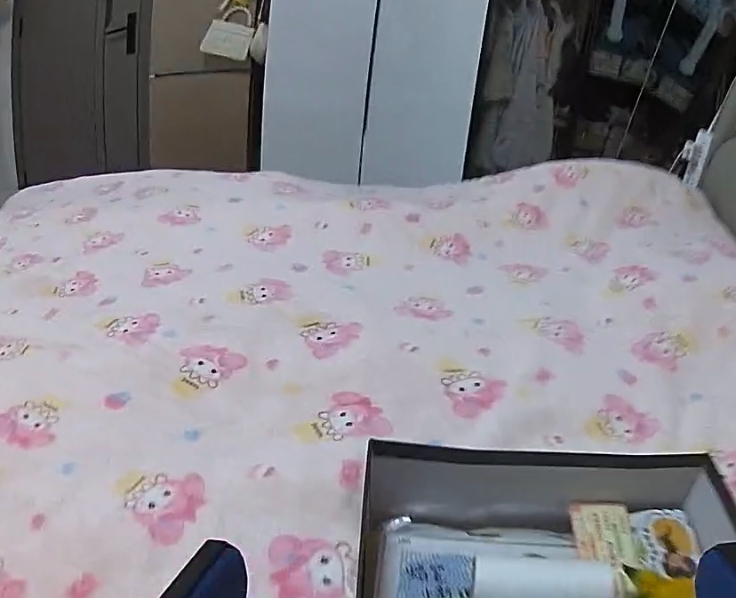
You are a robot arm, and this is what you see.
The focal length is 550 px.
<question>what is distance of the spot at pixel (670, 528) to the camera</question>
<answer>0.394 meters</answer>
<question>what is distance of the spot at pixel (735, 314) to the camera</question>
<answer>0.680 meters</answer>
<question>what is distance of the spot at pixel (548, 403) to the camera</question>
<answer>0.602 meters</answer>
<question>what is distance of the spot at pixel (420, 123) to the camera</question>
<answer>1.950 meters</answer>
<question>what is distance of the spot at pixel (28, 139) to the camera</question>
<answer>2.438 meters</answer>
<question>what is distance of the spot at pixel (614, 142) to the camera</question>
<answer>1.945 meters</answer>
